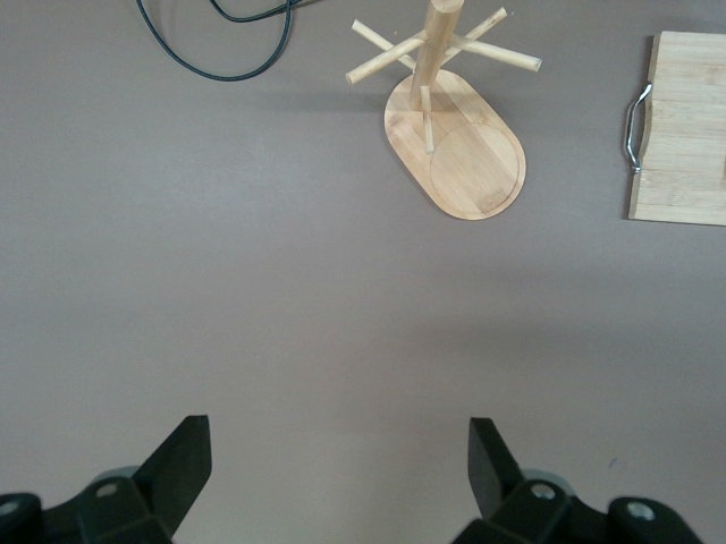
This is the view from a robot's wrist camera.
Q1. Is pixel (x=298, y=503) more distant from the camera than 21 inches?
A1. Yes

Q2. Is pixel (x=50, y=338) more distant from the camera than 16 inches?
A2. Yes

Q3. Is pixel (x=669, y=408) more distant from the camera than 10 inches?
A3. Yes

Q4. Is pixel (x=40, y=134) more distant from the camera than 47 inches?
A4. No

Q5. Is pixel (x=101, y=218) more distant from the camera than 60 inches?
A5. No

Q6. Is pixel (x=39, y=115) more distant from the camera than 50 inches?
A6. No

